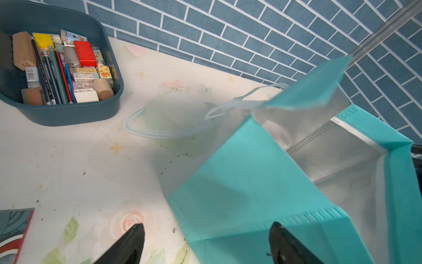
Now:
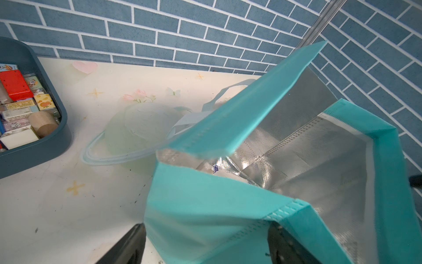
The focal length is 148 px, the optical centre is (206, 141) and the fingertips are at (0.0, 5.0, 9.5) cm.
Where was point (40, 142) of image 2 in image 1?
[100, 103]
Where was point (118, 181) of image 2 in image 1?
[150, 152]
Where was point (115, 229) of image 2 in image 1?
[142, 191]
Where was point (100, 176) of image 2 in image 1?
[137, 145]
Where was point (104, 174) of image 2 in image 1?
[140, 143]
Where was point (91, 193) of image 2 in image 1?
[128, 156]
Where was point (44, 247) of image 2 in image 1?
[87, 188]
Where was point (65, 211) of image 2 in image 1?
[107, 165]
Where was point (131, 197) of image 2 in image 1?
[159, 168]
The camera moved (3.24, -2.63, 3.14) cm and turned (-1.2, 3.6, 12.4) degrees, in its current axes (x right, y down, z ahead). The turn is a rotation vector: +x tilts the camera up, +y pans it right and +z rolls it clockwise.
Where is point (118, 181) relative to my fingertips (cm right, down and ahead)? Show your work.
Same point in image 1: (150, 152)
Lens distortion: small
Corrected for the turn = (150, 152) rotated by (1.2, -3.6, -12.4) degrees = (143, 162)
Parallax in x = 143 − 118 = 25 px
Pixels from centre = 143 − 206 = -63 px
Depth = (focal length × move right − pixels from centre × move ahead) ÷ parallax = (148 × 3.24 − (-63) × 3.14) ÷ 25 = (479.52 − (-197.82)) ÷ 25 = 677.34 ÷ 25 = 27.1 cm
Right of the camera ≈ -16.1 cm
Down from the camera ≈ 6.8 cm
Offset = (right, down, depth) − fingertips = (-16.1, 6.8, 27.1) − (0.0, 5.0, 9.5) = (-16.1, 1.8, 17.6) cm
Between the fingers? no
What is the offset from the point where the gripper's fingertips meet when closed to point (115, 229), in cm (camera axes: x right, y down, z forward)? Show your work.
Same point in image 1: (142, 191)
Lens distortion: small
Corrected for the turn = (142, 191) rotated by (1.2, -3.6, -12.4) degrees = (144, 203)
Parallax in x = 144 − 115 = 29 px
Pixels from centre = 144 − 206 = -62 px
Depth = (focal length × move right − pixels from centre × move ahead) ÷ parallax = (148 × 3.24 − (-62) × 3.14) ÷ 29 = (479.52 − (-194.68)) ÷ 29 = 674.2 ÷ 29 = 23.2 cm
Right of the camera ≈ -14.2 cm
Down from the camera ≈ 12.9 cm
Offset = (right, down, depth) − fingertips = (-14.2, 12.9, 23.2) − (0.0, 5.0, 9.5) = (-14.2, 7.9, 13.7) cm
Between the fingers? no
